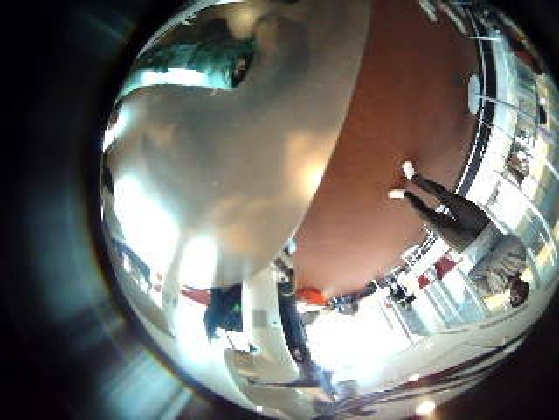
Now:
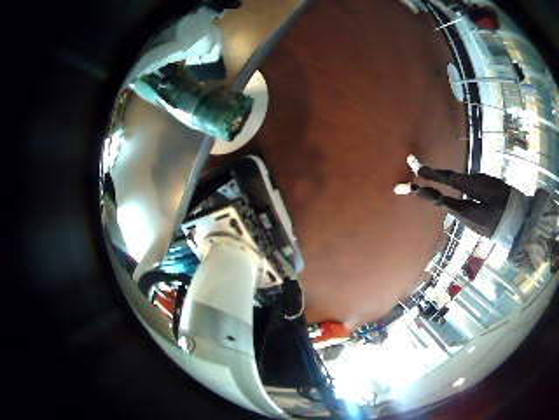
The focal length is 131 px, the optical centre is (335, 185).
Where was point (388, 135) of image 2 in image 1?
[392, 141]
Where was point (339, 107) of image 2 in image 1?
[349, 108]
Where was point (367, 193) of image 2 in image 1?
[360, 190]
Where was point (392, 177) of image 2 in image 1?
[385, 179]
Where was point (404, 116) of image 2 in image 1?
[412, 123]
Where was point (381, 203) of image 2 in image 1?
[371, 200]
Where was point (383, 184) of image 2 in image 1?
[376, 184]
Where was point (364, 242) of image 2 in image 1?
[350, 228]
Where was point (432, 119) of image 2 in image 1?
[439, 129]
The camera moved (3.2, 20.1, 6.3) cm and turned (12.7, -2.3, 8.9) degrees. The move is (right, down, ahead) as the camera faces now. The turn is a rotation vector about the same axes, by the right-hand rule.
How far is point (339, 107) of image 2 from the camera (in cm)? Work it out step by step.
Same point in image 1: (349, 108)
Lens distortion: too large to triangulate
Depth ≈ 81.6 cm
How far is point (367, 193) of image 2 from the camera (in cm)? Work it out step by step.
Same point in image 1: (360, 190)
Lens distortion: small
Corrected for the turn = (360, 190) rotated by (-12.7, 2.3, -8.9) degrees = (369, 215)
Shift in y = 215 − 193 = 22 px
Pixels from centre = 215 − 185 = 30 px
Depth = (focal length × move down − pixels from centre × move ahead) / shift = (131 × 20.1 − 30 × 6.3) / 22 = (2633.1 − 189) / 22 = 2444.1 / 22 = 111.1 cm
